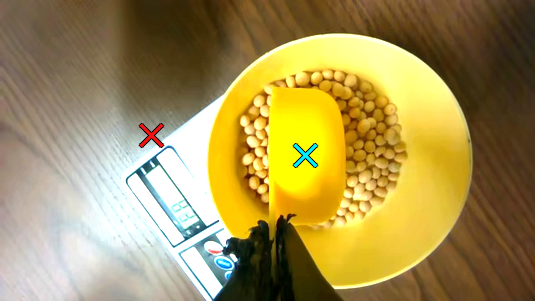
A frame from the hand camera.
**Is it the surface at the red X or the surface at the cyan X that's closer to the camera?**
surface at the cyan X

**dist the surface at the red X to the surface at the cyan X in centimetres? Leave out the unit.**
14.8

